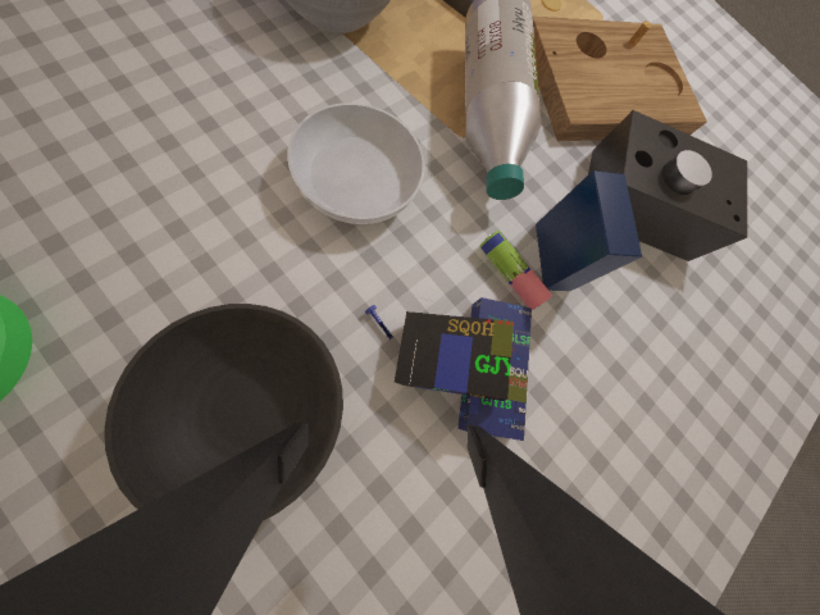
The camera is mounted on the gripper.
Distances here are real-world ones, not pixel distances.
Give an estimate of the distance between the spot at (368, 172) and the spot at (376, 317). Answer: 12.7 centimeters
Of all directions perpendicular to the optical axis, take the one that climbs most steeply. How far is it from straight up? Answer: 72°
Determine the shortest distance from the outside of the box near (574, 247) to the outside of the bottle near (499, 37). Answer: 3.1 centimeters
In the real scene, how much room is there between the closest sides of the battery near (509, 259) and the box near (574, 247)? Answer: 0.6 centimeters
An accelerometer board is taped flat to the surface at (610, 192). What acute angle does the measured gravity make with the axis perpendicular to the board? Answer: 0°
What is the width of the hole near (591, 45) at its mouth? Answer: 3.6 centimeters
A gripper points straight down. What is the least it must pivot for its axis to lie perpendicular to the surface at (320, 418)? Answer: 50°
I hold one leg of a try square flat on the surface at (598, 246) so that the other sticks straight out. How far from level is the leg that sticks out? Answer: 0°
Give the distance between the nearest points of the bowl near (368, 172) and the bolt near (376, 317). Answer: 6.3 centimeters
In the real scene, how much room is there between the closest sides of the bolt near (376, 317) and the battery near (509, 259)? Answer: 10.3 centimeters
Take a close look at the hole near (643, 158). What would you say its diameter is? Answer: 1.7 centimeters
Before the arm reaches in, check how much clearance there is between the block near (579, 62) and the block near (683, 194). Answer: 1.2 centimeters
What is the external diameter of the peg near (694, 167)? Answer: 3.3 centimeters
